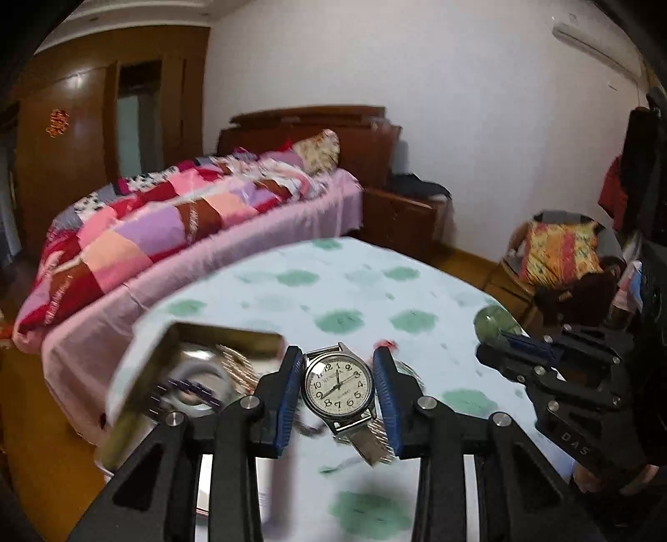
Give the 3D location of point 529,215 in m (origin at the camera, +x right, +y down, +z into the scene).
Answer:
(1.386, -0.518, 1.410)

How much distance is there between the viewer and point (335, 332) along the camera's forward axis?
0.338 meters

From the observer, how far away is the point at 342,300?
0.392 metres

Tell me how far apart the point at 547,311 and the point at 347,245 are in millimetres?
837

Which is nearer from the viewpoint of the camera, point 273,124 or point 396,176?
point 396,176

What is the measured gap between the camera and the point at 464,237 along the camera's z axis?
1.780m

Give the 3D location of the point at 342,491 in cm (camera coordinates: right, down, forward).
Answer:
(0.5, 17.6, 17.0)

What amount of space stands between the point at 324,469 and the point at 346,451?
28 millimetres

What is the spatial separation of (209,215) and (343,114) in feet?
4.649

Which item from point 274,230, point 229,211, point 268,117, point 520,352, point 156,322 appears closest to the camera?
point 520,352

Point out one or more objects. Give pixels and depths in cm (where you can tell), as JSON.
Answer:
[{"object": "open pink rectangular tin box", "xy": [138, 396], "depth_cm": 18.6}, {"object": "metal band", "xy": [339, 390]}]

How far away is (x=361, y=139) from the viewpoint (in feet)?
5.309

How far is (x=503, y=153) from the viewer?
1321mm

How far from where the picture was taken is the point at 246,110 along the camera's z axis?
7.351 ft

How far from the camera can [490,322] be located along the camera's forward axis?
6.10 inches

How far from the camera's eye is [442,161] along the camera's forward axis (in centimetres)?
159.9

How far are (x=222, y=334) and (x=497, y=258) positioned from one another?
2.001 meters

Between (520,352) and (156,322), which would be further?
(156,322)
